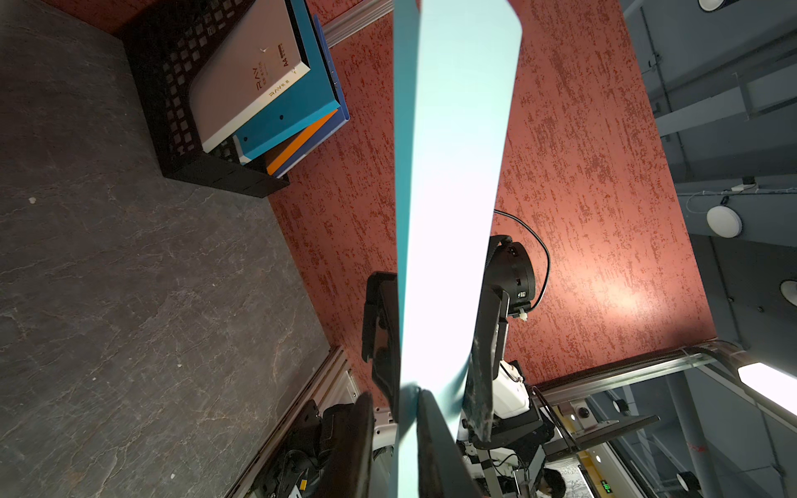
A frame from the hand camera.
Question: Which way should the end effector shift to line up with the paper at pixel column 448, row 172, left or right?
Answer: right

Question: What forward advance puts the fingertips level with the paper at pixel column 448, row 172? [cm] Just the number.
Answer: 0.7

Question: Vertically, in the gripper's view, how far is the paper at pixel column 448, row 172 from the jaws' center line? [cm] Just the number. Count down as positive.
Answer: -7.2

